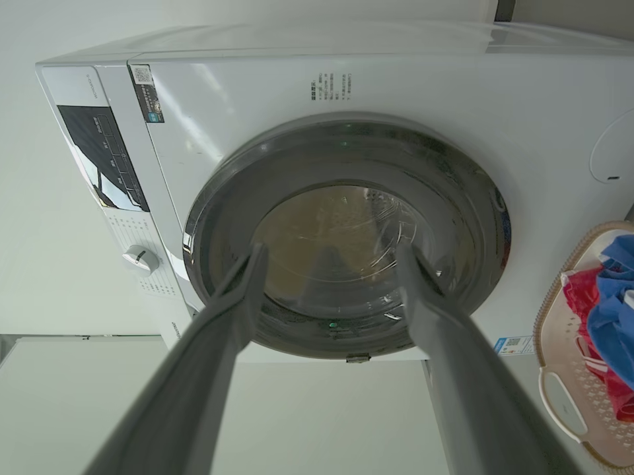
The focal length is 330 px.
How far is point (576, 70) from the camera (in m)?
0.373
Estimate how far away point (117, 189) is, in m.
0.468
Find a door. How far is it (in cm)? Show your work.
Pixel: (455, 198)
Edge pixels: (183, 237), (510, 237)
Apparent span = 510 − 183 = 327 px
Real span ≈ 46.0 cm
Depth = focal length × real span / apparent span = 330 × 46.0 / 327 = 46.4 cm
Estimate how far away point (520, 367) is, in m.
0.853
